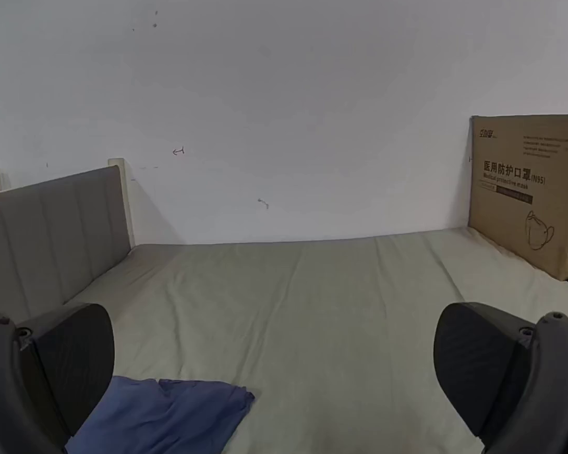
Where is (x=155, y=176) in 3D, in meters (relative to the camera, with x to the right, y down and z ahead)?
(-0.529, -0.193, 1.136)

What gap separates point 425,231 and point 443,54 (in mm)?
764

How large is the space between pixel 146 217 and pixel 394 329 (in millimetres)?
1039

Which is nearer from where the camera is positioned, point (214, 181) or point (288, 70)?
point (288, 70)

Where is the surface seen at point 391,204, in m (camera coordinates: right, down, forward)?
(0.445, -0.084, 1.181)

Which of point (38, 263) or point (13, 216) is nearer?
point (13, 216)

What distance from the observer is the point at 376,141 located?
110.3 cm

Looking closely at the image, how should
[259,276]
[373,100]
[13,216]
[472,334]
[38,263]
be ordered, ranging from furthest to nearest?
[373,100] → [259,276] → [38,263] → [13,216] → [472,334]

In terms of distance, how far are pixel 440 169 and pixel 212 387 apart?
1155mm

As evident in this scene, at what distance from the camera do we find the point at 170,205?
1.174 meters

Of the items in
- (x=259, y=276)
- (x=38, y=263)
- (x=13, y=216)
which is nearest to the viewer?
(x=13, y=216)

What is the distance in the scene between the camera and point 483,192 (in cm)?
107.4

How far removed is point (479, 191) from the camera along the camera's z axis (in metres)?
1.107

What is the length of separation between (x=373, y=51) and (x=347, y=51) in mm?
109

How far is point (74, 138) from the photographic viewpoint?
1075 millimetres

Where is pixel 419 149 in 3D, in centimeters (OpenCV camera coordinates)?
(56.4, -29.9, 111.5)

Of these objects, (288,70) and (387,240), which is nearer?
(288,70)

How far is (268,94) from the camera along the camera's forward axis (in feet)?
3.418

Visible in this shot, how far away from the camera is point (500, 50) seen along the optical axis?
95.4cm

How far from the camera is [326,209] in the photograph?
3.880ft

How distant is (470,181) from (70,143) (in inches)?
71.86

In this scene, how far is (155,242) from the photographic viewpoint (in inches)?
48.17

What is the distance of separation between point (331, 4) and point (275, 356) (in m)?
1.198
